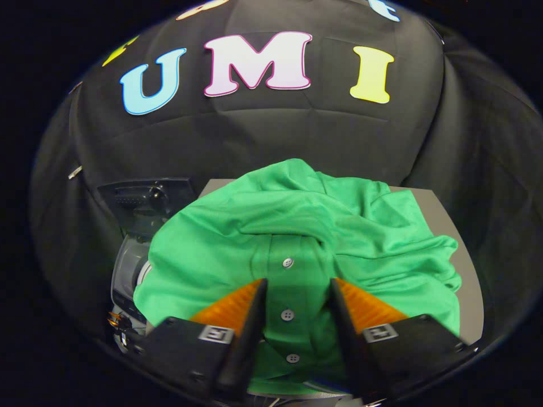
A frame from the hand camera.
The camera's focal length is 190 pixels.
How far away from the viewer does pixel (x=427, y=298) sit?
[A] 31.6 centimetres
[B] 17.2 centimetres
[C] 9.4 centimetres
C
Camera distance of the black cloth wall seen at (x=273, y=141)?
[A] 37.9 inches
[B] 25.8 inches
B
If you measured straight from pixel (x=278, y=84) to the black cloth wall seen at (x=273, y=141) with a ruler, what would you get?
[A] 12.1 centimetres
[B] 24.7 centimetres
B
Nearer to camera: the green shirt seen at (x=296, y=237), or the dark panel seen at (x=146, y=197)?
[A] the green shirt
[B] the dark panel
A
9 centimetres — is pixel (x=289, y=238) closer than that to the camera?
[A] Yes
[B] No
B
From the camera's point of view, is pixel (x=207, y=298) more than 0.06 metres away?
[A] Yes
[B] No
A
